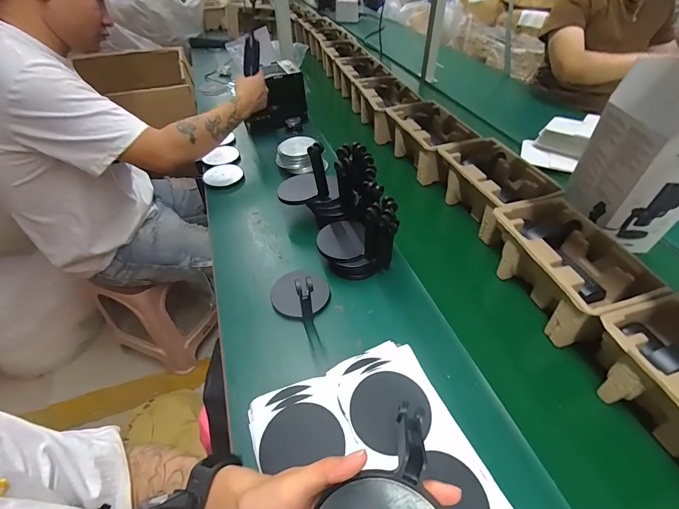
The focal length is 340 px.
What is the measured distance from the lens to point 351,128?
1.138 metres

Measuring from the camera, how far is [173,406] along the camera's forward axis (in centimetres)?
109.5

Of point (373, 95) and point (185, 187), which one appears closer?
point (373, 95)

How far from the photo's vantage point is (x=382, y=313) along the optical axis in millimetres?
553

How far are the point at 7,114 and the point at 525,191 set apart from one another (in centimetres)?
99.5

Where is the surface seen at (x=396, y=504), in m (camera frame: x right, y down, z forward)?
(0.037, 0.161, 0.218)

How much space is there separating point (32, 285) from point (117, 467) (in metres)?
1.099

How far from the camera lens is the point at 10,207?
0.755 meters

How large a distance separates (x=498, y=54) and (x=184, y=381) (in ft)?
8.021

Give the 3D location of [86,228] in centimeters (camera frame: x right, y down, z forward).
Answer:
(-61.6, -6.4, 82.2)

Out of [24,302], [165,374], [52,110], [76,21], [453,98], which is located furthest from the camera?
[453,98]

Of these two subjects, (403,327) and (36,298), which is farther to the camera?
(36,298)

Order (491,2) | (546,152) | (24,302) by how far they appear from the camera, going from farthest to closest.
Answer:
(491,2)
(24,302)
(546,152)

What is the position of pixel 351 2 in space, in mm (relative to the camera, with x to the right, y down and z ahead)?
(79, -1626, 2179)

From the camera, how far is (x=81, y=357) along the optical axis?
4.428 ft

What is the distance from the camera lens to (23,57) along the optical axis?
621 millimetres

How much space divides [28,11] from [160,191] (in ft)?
1.828

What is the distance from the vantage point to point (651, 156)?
20.64 inches

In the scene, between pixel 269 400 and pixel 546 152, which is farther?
pixel 546 152

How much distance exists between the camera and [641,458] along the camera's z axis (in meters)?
0.426

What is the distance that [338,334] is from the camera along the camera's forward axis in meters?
0.543

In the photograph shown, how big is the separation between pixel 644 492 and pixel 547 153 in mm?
806

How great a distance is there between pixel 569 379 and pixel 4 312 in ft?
4.733
